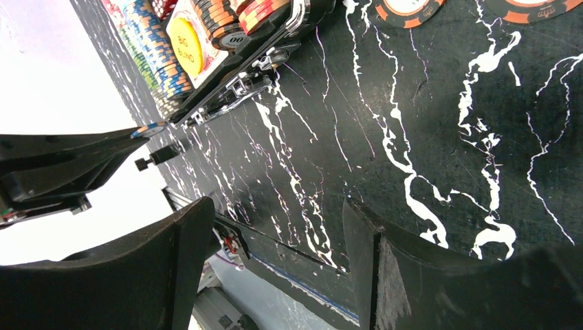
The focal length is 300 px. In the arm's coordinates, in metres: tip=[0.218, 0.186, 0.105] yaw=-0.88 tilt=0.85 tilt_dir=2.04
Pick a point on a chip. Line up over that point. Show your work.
Chip: pixel (405, 14)
Where the gripper would land: (382, 133)
Gap right in the image: about -0.001 m
Gap up in the image: about 0.072 m
Image right, in the arm's axes = (cos(yaw), sin(yaw)) = (cos(-0.88), sin(-0.88)) = (0.637, -0.771)
Image up, in the arm's axes = (-sin(yaw), cos(yaw)) = (0.771, 0.637)
Move = gap right * image right + gap up * image up = -0.001 * (0.637, -0.771) + 0.072 * (0.771, 0.637) = (0.055, 0.047) m
Goal = tip + move = (0.218, 0.186) + (0.055, 0.047) = (0.273, 0.233) m
Distance to move = sqrt(0.055^2 + 0.047^2) = 0.072 m
Lined up before the move (within 0.02 m)? 0.072 >= 0.02, so no
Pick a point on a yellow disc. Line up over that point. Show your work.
Yellow disc: pixel (187, 48)
Where the gripper would land: (382, 133)
Gap right in the image: about -0.175 m
Gap up in the image: about 0.021 m
Image right, in the arm's axes = (cos(yaw), sin(yaw)) = (cos(-0.88), sin(-0.88)) = (0.637, -0.771)
Image up, in the arm's axes = (-sin(yaw), cos(yaw)) = (0.771, 0.637)
Move = gap right * image right + gap up * image up = -0.175 * (0.637, -0.771) + 0.021 * (0.771, 0.637) = (-0.095, 0.148) m
Goal = tip + move = (0.218, 0.186) + (-0.095, 0.148) = (0.123, 0.334) m
Distance to move = sqrt((-0.095)^2 + 0.148^2) = 0.176 m
Lined up before the move (within 0.02 m)? 0.176 >= 0.02, so no
